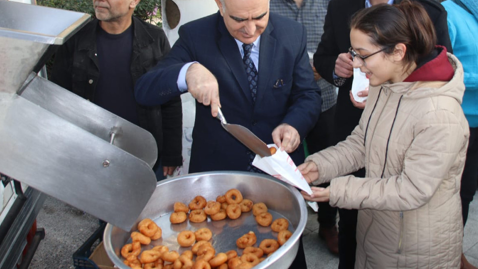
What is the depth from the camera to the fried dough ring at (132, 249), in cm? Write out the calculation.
Edges: (120, 250), (141, 250)
Real span across the view ≈ 7.6 cm
Span in pixels = 141 − 120 = 21 px
Focal length ≈ 500 px
Depth = focal length × real span ÷ span in pixels = 500 × 7.6 ÷ 21 = 181.0 cm
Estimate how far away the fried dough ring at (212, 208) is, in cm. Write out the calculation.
Edges: (204, 208), (220, 208)
Real span across the view ≈ 6.9 cm
Span in pixels = 220 − 204 = 16 px
Depth = focal length × real span ÷ span in pixels = 500 × 6.9 ÷ 16 = 215.6 cm
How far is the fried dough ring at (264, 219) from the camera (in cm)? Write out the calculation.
Edges: (255, 219), (272, 219)
Real span across the view ≈ 7.2 cm
Span in pixels = 272 − 255 = 17 px
Depth = focal length × real span ÷ span in pixels = 500 × 7.2 ÷ 17 = 211.8 cm
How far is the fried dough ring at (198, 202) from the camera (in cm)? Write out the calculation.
Edges: (188, 204), (206, 204)
Real span across the view ≈ 7.5 cm
Span in pixels = 206 − 188 = 18 px
Depth = focal length × real span ÷ span in pixels = 500 × 7.5 ÷ 18 = 208.3 cm
